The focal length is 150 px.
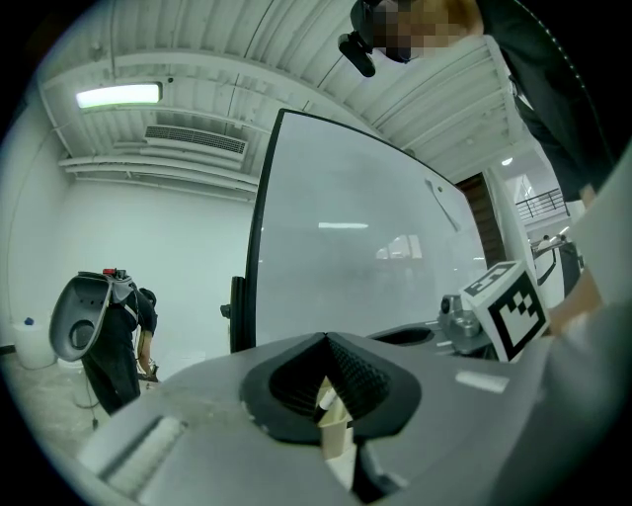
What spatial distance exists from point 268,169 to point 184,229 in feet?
7.00

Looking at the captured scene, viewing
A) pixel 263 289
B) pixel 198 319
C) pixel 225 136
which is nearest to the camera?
pixel 263 289

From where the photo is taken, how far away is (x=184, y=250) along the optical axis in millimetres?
1555

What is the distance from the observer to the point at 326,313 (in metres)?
0.27

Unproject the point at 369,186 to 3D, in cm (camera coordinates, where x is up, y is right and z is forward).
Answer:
(19.5, 14.7, 39.1)

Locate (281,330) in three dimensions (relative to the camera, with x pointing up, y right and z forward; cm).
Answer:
(-12.9, -6.1, 23.3)

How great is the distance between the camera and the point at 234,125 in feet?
3.89

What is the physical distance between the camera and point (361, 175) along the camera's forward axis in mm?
393

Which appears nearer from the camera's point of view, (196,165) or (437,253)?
(437,253)

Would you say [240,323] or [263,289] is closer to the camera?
[240,323]

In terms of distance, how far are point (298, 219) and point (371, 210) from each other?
7.78 inches

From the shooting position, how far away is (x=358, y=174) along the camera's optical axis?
15.36 inches

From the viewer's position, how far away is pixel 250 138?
139.9cm

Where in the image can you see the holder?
(334,420)

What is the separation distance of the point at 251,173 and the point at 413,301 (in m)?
2.35

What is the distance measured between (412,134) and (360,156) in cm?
167.3

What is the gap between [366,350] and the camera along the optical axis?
7.2cm

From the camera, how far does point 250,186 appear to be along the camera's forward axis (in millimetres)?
1759
